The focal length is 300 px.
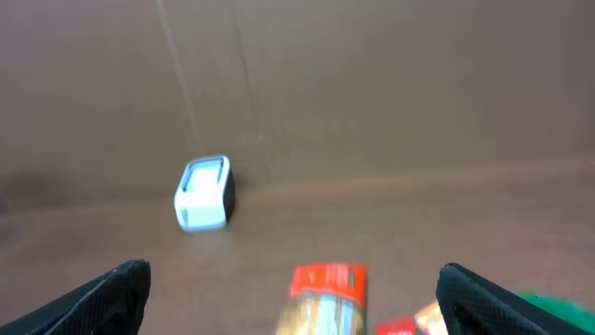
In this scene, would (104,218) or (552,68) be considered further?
(104,218)

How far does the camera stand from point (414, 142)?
588 millimetres

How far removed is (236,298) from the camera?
0.367 m

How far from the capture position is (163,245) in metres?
0.510

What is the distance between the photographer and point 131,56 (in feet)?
1.977

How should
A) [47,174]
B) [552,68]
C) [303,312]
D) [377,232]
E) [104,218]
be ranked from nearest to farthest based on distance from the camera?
[303,312] < [377,232] < [552,68] < [104,218] < [47,174]

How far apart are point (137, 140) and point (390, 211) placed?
0.560 metres

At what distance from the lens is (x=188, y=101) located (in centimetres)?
62.4

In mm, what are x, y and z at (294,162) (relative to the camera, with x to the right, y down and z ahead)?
(-1, -8, 642)

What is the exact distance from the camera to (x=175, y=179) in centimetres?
70.1

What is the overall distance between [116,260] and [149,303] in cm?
15.4

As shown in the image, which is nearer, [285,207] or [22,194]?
[285,207]

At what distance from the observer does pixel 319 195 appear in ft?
1.887

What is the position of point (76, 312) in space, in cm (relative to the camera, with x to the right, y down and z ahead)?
(-4.8, 3.2, 6.5)

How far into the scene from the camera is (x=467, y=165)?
0.585 meters

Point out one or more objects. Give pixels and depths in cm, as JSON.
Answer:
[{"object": "blurred cracker pack", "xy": [325, 296], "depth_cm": 29.5}, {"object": "scanner", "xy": [203, 194], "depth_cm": 52.7}]

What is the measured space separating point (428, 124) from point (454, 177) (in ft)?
0.358

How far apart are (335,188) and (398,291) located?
28.0 cm
